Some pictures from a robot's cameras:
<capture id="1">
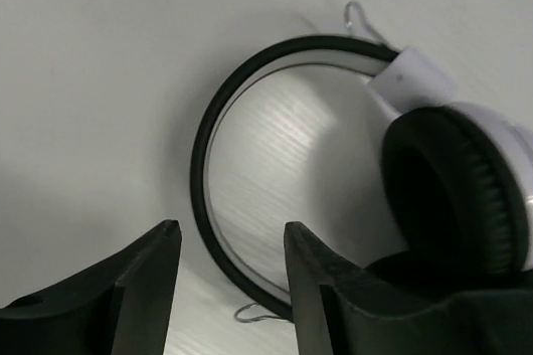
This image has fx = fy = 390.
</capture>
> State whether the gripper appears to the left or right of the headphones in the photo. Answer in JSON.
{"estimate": "left"}
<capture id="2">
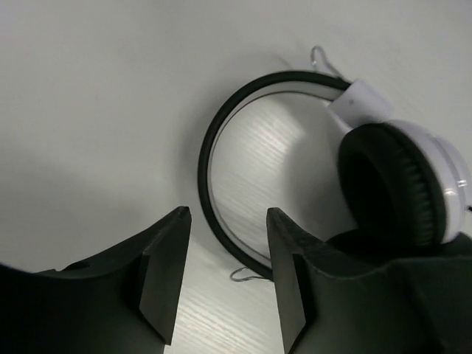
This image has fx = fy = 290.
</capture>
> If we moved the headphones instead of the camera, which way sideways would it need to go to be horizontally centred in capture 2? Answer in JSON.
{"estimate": "left"}
